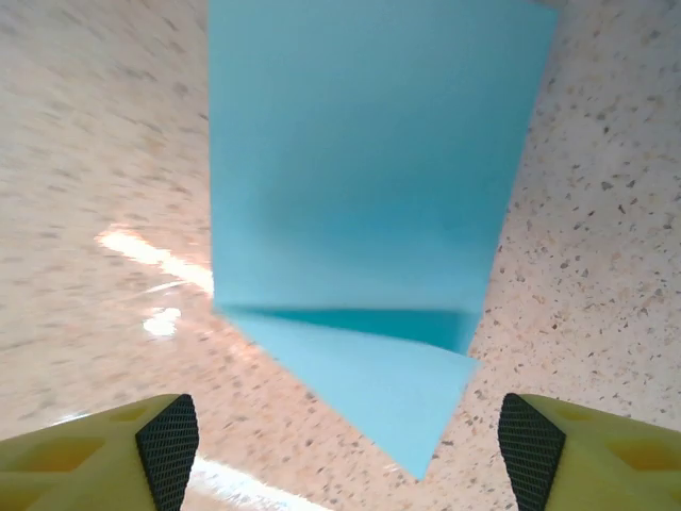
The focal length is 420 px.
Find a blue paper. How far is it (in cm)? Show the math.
Position in the image: (369, 117)
Opposite edges: (213, 238), (497, 238)
Apparent size = 497 - 213 = 284 px
True size: about 11.6 cm
Distance from the camera = focal length * true size / apparent size = 420 * 11.6 / 284 = 17.2 cm
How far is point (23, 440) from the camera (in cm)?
6.8
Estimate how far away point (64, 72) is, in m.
0.155
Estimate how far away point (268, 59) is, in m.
0.153
